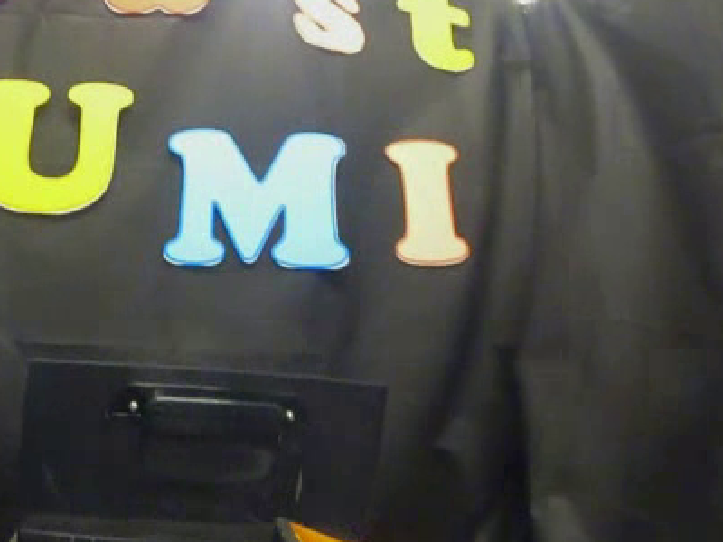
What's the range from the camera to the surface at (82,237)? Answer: It's about 98.4 centimetres away.
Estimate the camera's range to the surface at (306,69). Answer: Roughly 116.7 centimetres from the viewpoint.
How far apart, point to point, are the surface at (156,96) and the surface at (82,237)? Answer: Just about 35.4 centimetres.
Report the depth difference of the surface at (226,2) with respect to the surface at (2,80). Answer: Approximately 17.5 centimetres.
